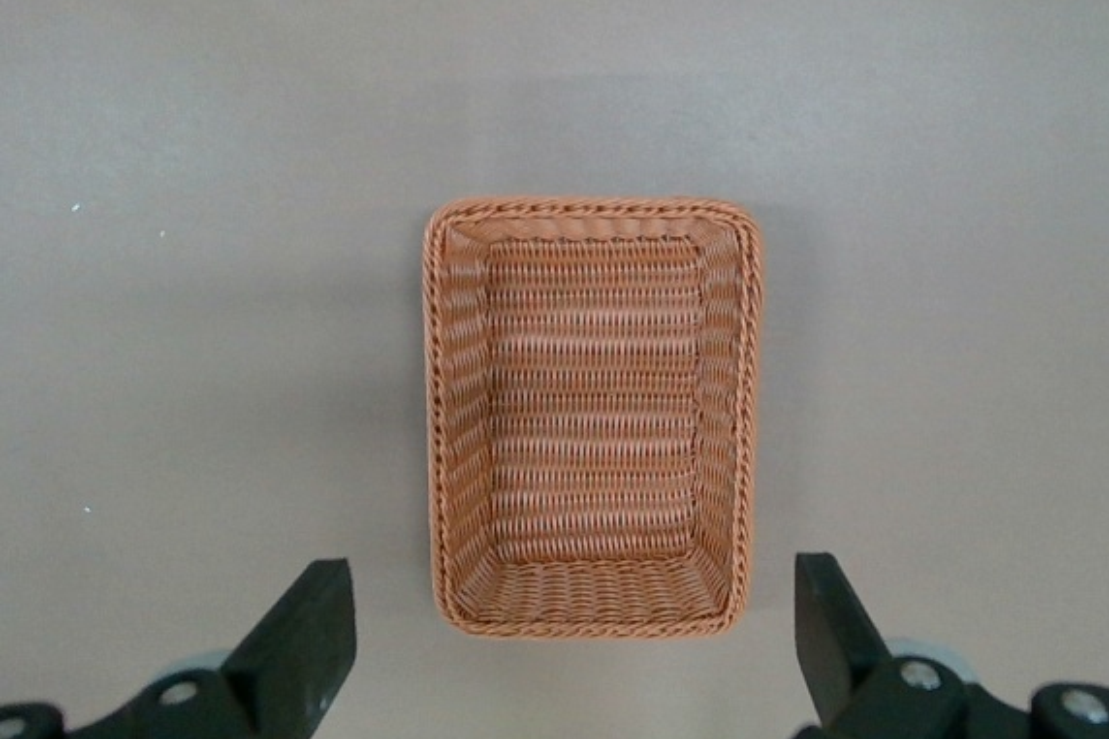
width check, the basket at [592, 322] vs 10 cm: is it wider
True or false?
True.

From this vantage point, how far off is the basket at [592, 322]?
The basket at [592, 322] lies at roughly 60.2 cm from the camera.

